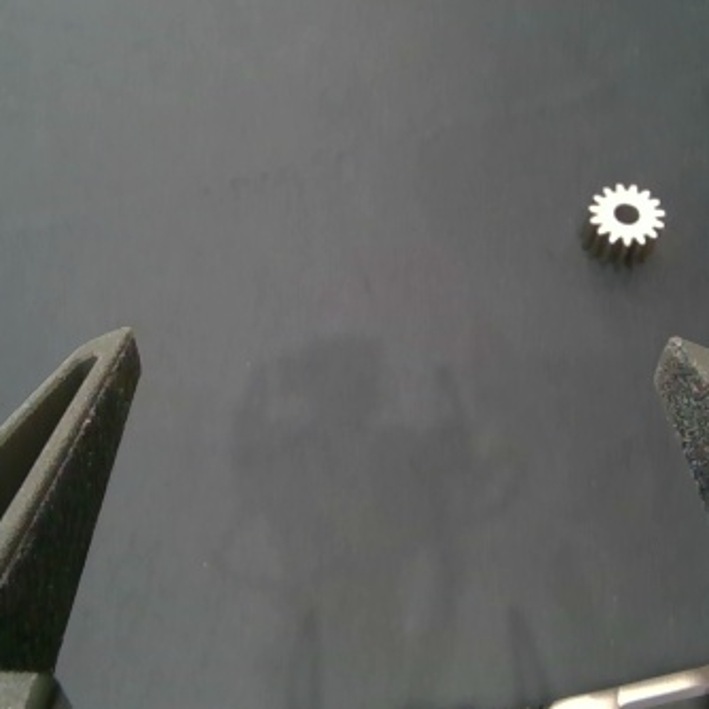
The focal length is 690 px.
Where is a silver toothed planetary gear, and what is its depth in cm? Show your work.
Location: (623, 228)
Endpoints: (586, 223), (663, 223)
Size in pixels = 663 - 586 = 77 px
Actual size: about 4.3 cm
Distance from the camera = focal length * actual size / size in pixels = 690 * 4.3 / 77 = 38.5 cm
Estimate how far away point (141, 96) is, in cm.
50.7
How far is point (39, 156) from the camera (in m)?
0.495
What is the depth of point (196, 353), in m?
0.423
